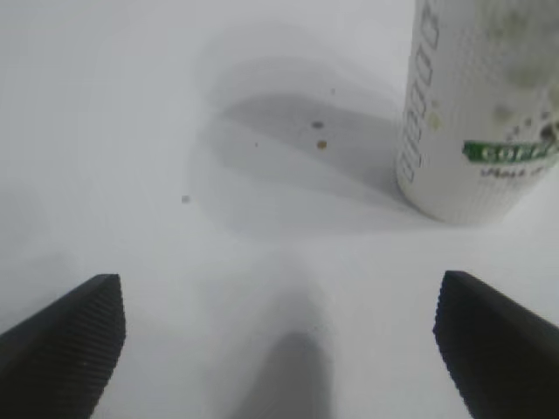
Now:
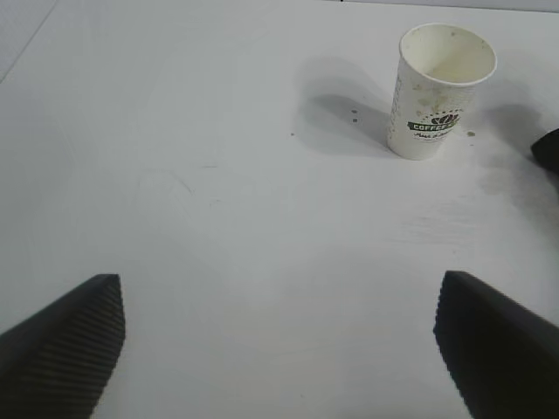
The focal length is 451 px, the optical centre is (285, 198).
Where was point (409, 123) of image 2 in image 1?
[467, 145]
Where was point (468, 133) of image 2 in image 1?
out of view
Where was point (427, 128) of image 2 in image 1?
[523, 155]
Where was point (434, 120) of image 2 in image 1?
[549, 131]
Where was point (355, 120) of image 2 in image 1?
[322, 145]
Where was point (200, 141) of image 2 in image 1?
out of view
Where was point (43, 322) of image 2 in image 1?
on the gripper
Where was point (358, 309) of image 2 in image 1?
out of view
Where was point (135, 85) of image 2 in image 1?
out of view
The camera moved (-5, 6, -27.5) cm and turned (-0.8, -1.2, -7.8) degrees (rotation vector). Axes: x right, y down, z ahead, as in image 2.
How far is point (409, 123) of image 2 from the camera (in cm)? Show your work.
Match in image 1: (467, 145)
Lens distortion: small
Without the rotation = (467, 145) rotated by (0.8, 1.2, 7.8) degrees = (484, 164)
Shift in x = 484 - 409 = 75 px
Pixels from centre = 484 - 285 = 199 px
Depth = (focal length · move right - pixels from centre · move ahead) / shift = (451 · (-5) - 199 · (-27.5)) / 75 = (-2255 - (-5472.5)) / 75 = 3217.5 / 75 = 42.9 cm
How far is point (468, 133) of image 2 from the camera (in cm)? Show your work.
Match in image 1: out of view, so can't triangulate
Depth by eye ≈ 49.8 cm
